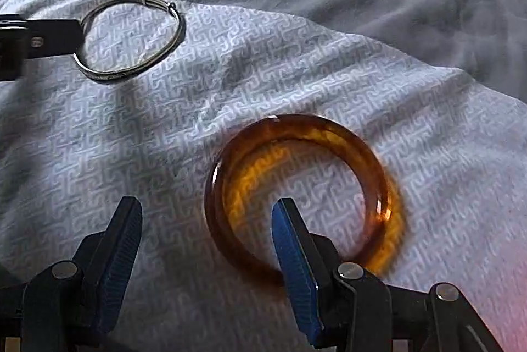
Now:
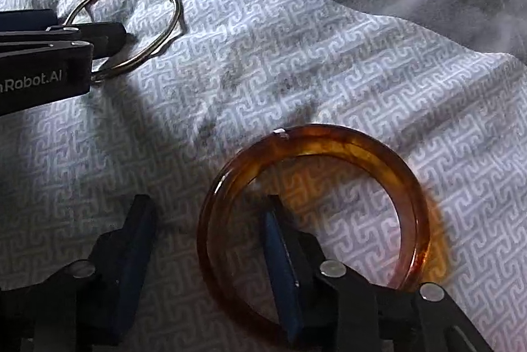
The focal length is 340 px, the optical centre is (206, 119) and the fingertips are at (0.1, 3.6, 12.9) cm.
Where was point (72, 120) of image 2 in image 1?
[86, 118]
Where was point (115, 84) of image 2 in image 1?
[127, 83]
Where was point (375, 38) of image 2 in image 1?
[346, 53]
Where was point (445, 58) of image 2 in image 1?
[404, 70]
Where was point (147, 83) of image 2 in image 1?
[158, 83]
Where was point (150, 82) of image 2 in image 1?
[160, 82]
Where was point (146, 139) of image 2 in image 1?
[155, 128]
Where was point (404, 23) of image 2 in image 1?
[371, 41]
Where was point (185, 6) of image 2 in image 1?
[189, 20]
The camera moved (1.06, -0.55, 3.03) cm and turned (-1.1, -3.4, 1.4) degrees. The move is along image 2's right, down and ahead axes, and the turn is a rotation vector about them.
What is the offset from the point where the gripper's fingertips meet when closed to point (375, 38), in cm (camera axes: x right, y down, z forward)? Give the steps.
Same point in image 1: (346, 53)
Lens distortion: too large to triangulate
Depth ≈ 12.5 cm
Right of the camera ≈ 6.9 cm
Down from the camera ≈ -3.3 cm
Offset = (right, down, depth) - fingertips = (6.9, -3.3, 12.5) - (0.1, 3.6, 12.9) = (6.8, -6.9, -0.4) cm
Is that point where the fingertips would close? no
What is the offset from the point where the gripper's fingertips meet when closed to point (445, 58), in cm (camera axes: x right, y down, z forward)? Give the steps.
Same point in image 1: (404, 70)
Lens distortion: too large to triangulate
Depth ≈ 11.5 cm
Right of the camera ≈ 10.0 cm
Down from the camera ≈ -2.5 cm
Offset = (right, down, depth) - fingertips = (10.0, -2.5, 11.5) - (0.1, 3.6, 12.9) = (9.9, -6.1, -1.4) cm
Is that point where the fingertips would close? no
